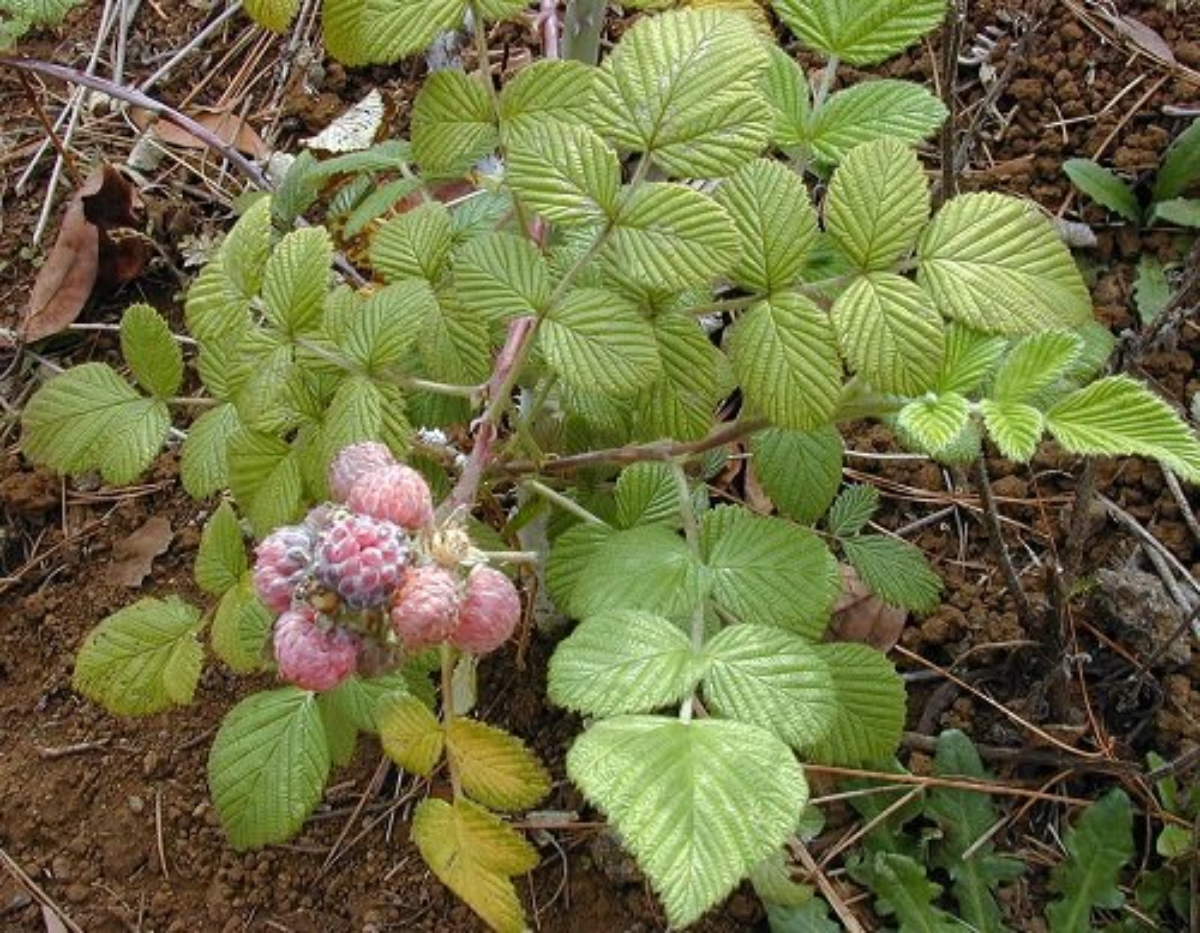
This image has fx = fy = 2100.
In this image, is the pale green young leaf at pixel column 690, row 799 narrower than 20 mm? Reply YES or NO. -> NO
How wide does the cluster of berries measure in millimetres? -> 37 mm
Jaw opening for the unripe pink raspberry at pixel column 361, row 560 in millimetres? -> 13 mm
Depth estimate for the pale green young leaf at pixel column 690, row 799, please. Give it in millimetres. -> 301 mm
